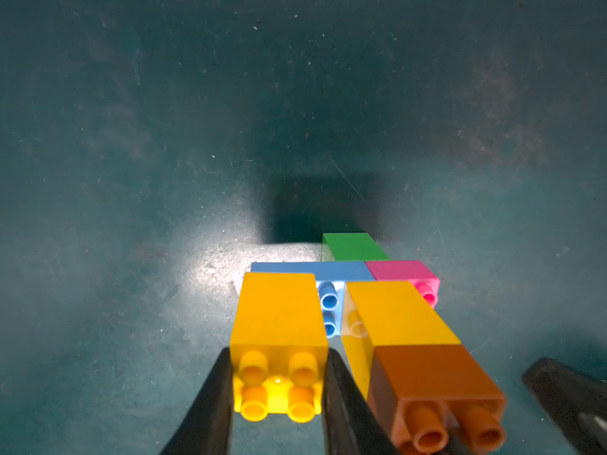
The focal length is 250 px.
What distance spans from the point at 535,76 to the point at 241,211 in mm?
190

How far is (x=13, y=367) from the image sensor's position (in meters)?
0.184

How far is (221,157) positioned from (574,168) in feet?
0.746

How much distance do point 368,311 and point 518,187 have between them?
0.151 m

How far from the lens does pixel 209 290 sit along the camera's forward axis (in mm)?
182

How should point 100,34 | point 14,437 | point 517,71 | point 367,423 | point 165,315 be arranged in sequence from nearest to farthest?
point 367,423 < point 100,34 < point 517,71 < point 165,315 < point 14,437

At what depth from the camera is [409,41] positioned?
147 mm

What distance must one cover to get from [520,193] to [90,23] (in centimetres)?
27.7

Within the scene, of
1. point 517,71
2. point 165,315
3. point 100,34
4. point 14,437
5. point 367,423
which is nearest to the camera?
point 367,423

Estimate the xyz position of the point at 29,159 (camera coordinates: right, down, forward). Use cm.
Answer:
(-17.0, -3.9, 13.9)

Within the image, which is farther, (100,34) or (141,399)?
(141,399)

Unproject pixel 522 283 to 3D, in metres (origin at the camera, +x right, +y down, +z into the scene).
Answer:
(0.161, 0.039, 0.209)

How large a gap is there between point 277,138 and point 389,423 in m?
0.136

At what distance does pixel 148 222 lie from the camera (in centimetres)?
16.1

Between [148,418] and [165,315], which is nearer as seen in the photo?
[165,315]

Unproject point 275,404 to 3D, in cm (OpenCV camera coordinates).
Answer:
(-1.0, 5.7, 8.7)

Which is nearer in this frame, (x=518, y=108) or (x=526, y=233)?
(x=518, y=108)

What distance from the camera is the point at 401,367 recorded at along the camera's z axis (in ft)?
0.274

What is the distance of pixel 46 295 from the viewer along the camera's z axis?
0.168 m

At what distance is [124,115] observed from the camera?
139 mm

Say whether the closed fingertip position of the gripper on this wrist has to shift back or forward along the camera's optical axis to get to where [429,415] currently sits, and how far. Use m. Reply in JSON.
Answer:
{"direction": "back", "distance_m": 0.021}

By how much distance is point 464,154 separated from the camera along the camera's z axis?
172 millimetres

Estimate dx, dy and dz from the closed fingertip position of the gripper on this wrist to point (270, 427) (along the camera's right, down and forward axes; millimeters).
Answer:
(-21, 123, 138)

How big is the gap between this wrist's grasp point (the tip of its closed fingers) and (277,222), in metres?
0.092

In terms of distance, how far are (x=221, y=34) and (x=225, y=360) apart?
0.151m

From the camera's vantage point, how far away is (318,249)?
0.181 m

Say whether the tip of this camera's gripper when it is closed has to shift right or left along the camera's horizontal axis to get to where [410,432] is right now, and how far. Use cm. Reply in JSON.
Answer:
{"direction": "right", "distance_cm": 3.9}
